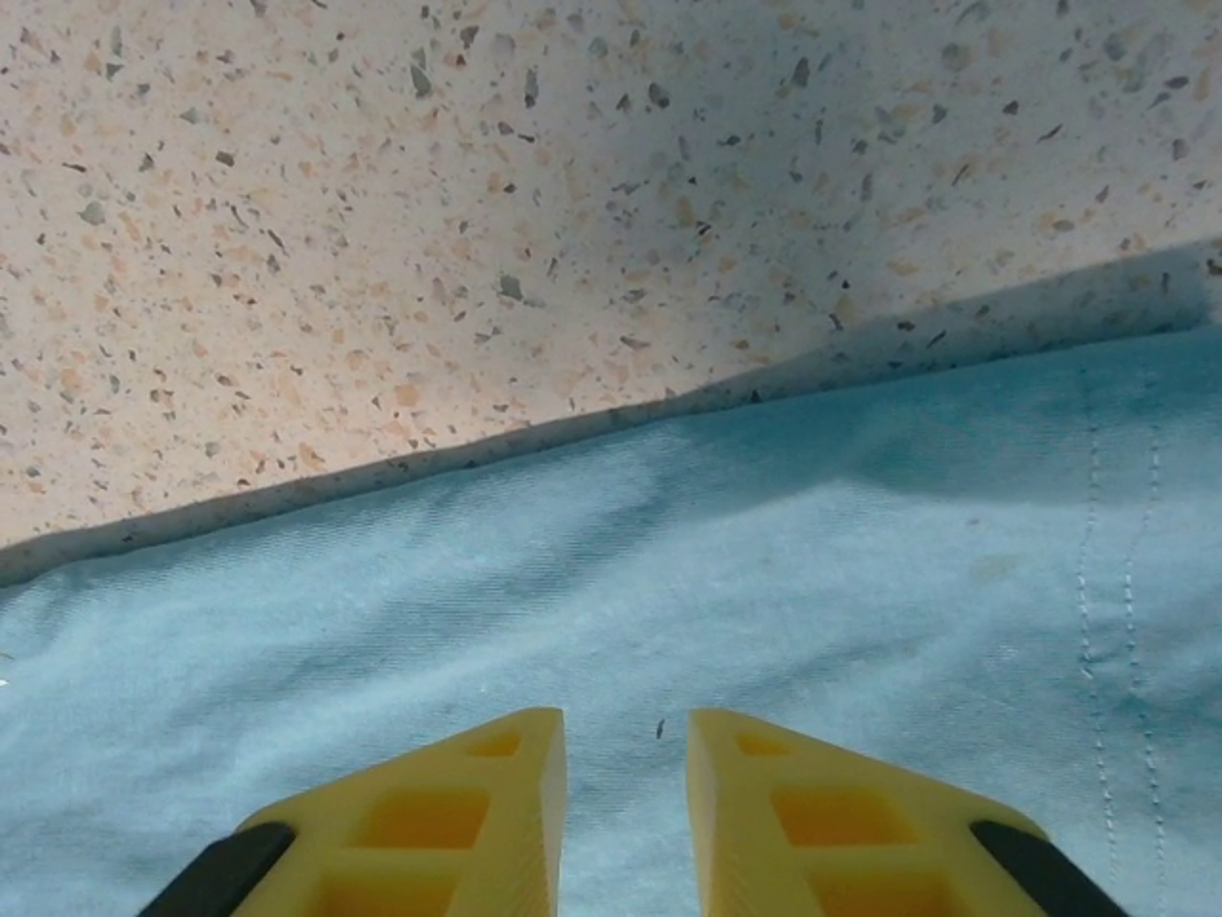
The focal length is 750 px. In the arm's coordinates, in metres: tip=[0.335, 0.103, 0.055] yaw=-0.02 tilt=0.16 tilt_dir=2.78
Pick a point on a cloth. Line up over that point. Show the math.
Cloth: at (951, 574)
Going straight down, the gripper lands at: (661, 563)
Error right in the image: about 0.049 m
Error up in the image: about 0.002 m
Image right, in the arm's axes = (cos(yaw), sin(yaw)) = (cos(-0.02), sin(-0.02)) = (1.000, -0.020)
Image up, in the arm's axes = (-sin(yaw), cos(yaw)) = (0.020, 1.000)
Move = error right * image right + error up * image up = 0.049 * (1.000, -0.020) + 0.002 * (0.020, 1.000) = (0.049, 0.001) m
Target = tip + move = (0.335, 0.103) + (0.049, 0.001) = (0.384, 0.104) m
Length of the move = sqrt(0.049^2 + 0.001^2) = 0.049 m
Lined up before the move (within 0.02 m)? 0.049 >= 0.02, so no
